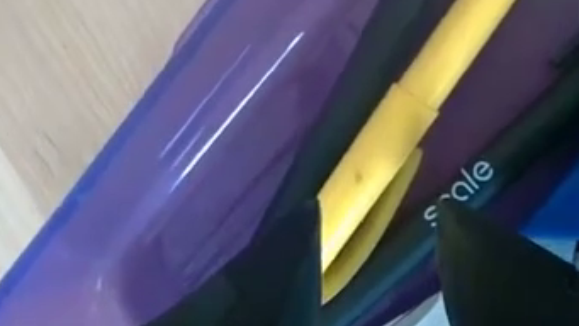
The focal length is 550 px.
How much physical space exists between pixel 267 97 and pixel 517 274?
0.263 feet

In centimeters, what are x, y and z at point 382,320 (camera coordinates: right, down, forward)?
(2.2, 3.6, 12.8)

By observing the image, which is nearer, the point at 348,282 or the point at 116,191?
the point at 348,282

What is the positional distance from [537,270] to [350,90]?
0.199ft

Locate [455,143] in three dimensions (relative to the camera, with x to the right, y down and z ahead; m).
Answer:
(0.038, -0.004, 0.123)

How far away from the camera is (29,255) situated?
0.173 m

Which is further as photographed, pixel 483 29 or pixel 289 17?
pixel 289 17

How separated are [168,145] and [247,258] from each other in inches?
3.06

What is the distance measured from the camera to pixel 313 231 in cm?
8.9

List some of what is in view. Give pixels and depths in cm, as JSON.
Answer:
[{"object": "black pen", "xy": [537, 141], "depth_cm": 10.7}, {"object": "yellow pencil", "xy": [472, 14], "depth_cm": 10.5}]

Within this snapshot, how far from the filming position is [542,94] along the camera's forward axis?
107 mm

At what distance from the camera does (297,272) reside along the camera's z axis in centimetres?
7.7

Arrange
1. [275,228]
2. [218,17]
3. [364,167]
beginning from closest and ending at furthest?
[275,228], [364,167], [218,17]

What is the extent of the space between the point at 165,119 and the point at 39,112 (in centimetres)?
4.1

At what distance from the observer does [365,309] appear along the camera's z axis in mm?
128

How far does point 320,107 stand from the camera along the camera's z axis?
12.9 cm

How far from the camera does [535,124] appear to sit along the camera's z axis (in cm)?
10.7

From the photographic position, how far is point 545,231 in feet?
0.339
